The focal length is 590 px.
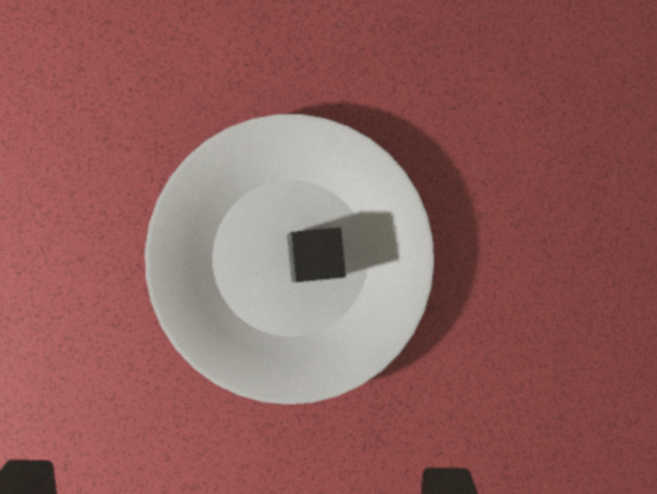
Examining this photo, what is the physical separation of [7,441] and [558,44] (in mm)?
456

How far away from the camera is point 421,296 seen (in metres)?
0.383

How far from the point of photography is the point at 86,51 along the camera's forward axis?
0.378m

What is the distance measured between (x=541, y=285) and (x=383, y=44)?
0.203 meters

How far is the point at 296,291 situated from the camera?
0.389 meters

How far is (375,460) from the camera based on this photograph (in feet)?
1.301

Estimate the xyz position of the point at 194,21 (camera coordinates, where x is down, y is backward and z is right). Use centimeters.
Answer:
(-15.0, -38.9, -8.9)

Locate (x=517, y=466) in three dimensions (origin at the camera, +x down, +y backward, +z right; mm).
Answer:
(151, -411, 130)

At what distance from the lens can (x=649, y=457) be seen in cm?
42.7

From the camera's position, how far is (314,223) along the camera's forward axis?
39.2 cm

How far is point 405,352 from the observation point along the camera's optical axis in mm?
403

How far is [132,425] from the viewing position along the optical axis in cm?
37.4
